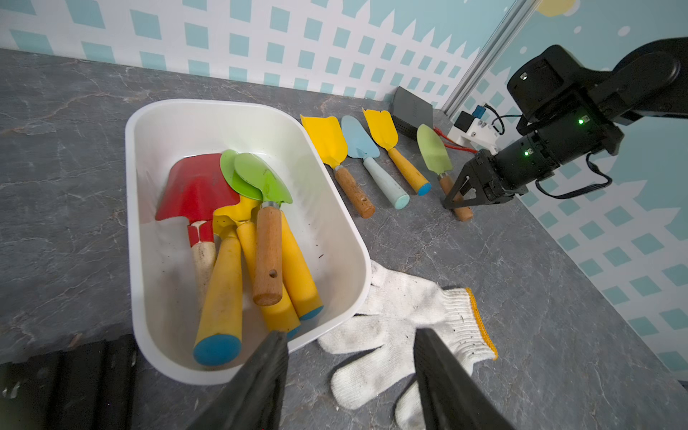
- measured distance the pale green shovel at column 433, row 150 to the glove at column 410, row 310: 11 in.
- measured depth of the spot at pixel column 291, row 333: 8 in.
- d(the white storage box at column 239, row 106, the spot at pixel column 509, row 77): 27 in.
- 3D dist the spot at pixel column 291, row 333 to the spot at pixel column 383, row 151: 14 in.
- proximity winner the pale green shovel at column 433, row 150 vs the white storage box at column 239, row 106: The white storage box.
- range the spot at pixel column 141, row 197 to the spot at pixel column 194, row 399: 6 in.
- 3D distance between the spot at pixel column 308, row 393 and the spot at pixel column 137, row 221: 7 in.
